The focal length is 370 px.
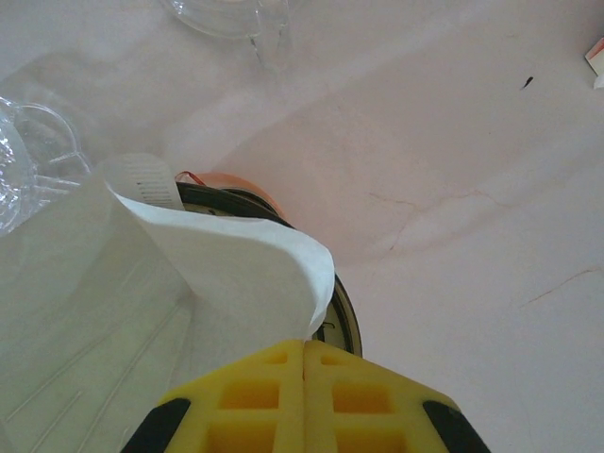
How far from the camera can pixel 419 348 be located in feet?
0.954

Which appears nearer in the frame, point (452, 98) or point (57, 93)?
point (57, 93)

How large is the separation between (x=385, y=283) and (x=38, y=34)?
0.280 metres

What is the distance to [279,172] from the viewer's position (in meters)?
0.255

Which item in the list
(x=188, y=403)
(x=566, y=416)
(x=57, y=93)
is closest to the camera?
(x=188, y=403)

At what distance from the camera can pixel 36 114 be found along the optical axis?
0.230m

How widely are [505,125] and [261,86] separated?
179 millimetres

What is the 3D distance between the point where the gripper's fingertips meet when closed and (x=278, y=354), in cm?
1.5

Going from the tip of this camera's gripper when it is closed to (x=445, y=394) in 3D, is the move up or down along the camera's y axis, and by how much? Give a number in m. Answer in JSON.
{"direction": "down", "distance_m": 0.103}

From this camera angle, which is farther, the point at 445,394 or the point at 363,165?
the point at 445,394

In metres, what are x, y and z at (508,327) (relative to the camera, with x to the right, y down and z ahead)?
(0.168, 0.082, 0.298)

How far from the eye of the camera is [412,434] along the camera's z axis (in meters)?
0.055

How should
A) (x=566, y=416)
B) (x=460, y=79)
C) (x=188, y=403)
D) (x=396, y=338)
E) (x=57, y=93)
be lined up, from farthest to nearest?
(x=566, y=416)
(x=396, y=338)
(x=460, y=79)
(x=57, y=93)
(x=188, y=403)

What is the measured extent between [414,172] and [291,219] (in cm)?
9.5

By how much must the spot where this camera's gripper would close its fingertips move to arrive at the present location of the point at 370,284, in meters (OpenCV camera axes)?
(0.051, 0.010, 0.183)

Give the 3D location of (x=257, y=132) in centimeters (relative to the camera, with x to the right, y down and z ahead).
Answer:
(-2.9, -6.3, 24.9)

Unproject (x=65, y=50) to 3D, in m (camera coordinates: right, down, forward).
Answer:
(-0.145, -0.109, 0.227)

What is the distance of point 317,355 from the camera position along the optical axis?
0.081 meters

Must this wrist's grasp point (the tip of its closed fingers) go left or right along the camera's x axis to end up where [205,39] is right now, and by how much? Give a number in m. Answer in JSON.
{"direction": "left", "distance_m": 0.062}

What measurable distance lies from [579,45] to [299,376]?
324mm

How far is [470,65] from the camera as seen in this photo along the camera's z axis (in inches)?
10.22

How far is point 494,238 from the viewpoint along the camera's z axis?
28.3 centimetres

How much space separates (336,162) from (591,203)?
208 millimetres

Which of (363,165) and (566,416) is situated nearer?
(363,165)

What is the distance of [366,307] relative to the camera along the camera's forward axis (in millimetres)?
279

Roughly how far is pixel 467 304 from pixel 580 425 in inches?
6.44

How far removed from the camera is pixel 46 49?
226 millimetres
